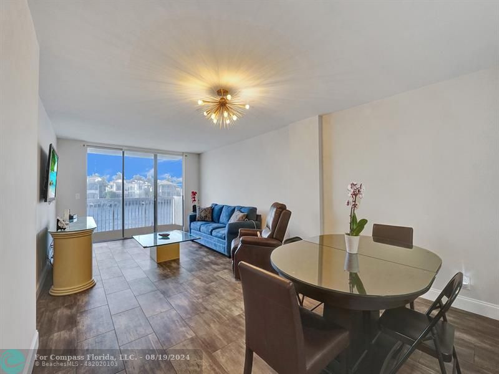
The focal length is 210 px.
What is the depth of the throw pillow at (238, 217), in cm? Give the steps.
Edge pixels: (230, 218), (246, 215)
Physical size ≈ 35.7 cm
Size in pixels = √((246 - 230)² + (218 - 215)²) = 16 px
Depth = focal length · physical size / size in pixels = 210 · 35.7 / 16 = 468.6 cm
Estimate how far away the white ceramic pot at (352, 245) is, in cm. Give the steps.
Edge pixels: (352, 235), (352, 253)
Physical size ≈ 15.6 cm
Size in pixels = 253 - 235 = 18 px
Depth = focal length · physical size / size in pixels = 210 · 15.6 / 18 = 182.0 cm
